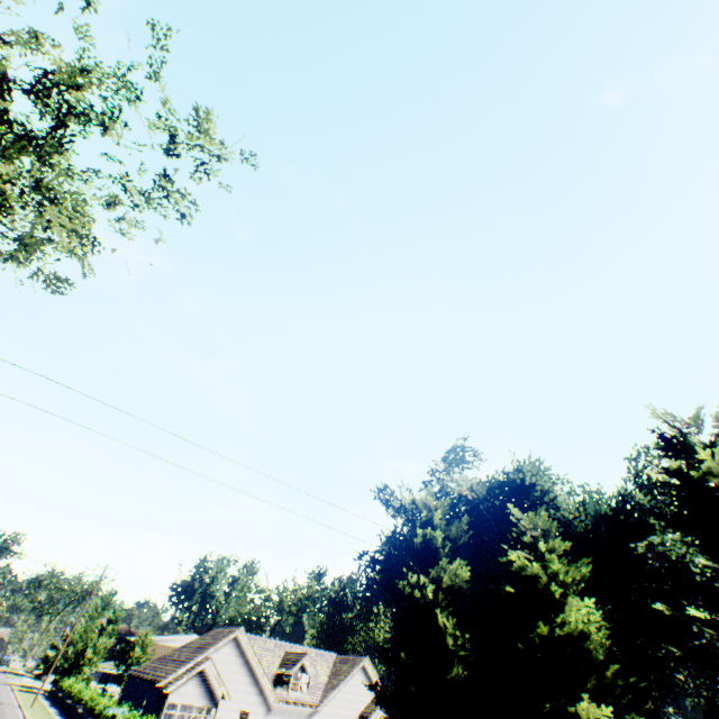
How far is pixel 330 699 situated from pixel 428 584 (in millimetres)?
34654

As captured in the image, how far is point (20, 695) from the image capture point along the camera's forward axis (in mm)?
38344

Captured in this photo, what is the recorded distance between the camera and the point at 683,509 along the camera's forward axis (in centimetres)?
802

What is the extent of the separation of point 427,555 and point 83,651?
58139 millimetres

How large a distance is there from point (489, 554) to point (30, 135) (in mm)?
23010

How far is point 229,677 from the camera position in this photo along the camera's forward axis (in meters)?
30.7

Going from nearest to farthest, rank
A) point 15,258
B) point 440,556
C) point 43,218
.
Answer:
point 43,218 → point 440,556 → point 15,258

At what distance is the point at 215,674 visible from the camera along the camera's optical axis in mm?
28859

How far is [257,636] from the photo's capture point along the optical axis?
37.8 meters

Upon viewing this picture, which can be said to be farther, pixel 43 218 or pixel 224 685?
pixel 224 685

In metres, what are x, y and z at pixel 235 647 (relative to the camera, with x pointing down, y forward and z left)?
(25.60, 31.94, 11.03)

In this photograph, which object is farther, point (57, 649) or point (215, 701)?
point (57, 649)

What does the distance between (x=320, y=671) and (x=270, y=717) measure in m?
7.95

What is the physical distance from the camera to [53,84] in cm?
1086

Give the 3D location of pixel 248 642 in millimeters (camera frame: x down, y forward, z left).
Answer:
(25469, 32406, 9975)

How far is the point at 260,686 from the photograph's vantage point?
31.7 m

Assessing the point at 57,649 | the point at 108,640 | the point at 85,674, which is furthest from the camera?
the point at 57,649

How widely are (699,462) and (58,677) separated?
72326mm

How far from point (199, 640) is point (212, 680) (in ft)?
19.8

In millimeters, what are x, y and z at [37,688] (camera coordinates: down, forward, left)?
(43304, 47375, 42415)

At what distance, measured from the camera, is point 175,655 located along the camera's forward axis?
32.6 meters

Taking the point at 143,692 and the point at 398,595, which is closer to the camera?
the point at 398,595

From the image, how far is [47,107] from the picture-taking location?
36.2ft
